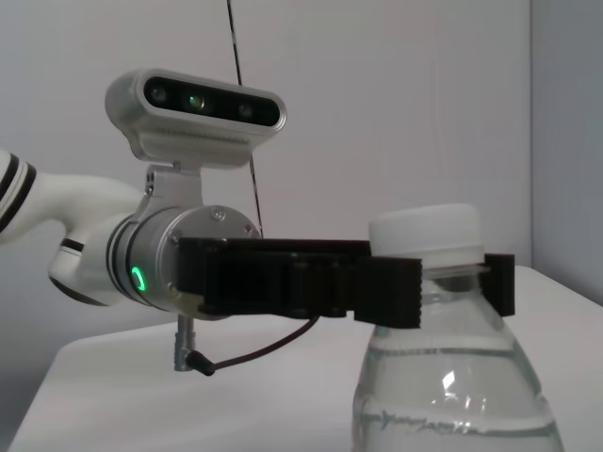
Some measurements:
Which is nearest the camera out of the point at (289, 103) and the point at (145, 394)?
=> The point at (145, 394).
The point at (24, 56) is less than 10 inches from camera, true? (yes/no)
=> No.
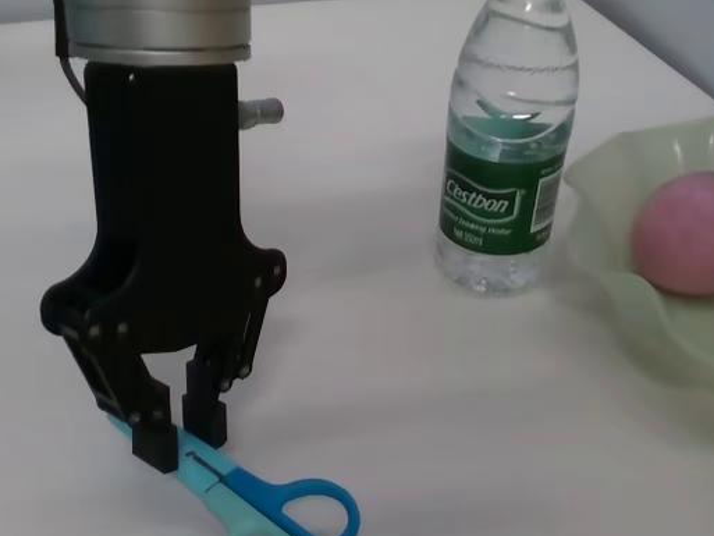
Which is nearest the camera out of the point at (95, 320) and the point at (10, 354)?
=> The point at (95, 320).
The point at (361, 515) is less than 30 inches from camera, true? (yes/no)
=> Yes.
